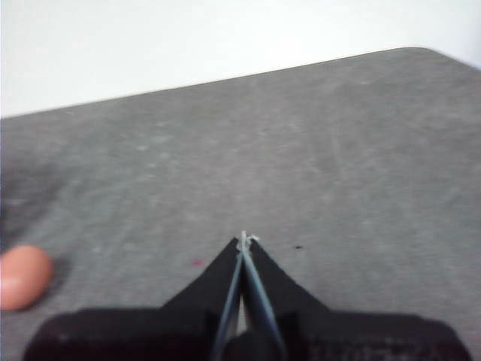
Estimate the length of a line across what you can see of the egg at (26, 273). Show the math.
Real size: about 5.1 cm
Edges: (26, 245), (26, 306)
Apparent size = 306 - 245 = 61 px
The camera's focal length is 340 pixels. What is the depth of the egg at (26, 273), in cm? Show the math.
Distance = focal length * real size / apparent size = 340 * 5.1 / 61 = 28.4 cm
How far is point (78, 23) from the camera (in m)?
0.643
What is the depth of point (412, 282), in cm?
24.7
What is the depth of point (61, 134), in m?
0.593
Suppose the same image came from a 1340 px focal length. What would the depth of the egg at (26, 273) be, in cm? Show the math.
Distance = focal length * real size / apparent size = 1340 * 5.1 / 61 = 112.0 cm
